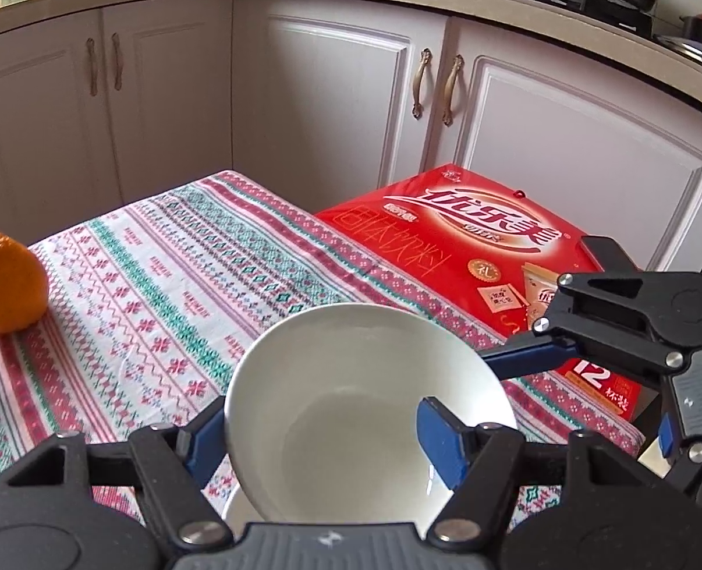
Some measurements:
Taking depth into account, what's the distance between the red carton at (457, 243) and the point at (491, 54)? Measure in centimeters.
40.7 cm
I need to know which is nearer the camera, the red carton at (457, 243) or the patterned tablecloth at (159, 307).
the patterned tablecloth
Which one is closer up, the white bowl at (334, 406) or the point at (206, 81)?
the white bowl at (334, 406)
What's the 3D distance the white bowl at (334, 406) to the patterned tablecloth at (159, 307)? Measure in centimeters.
25.1 cm
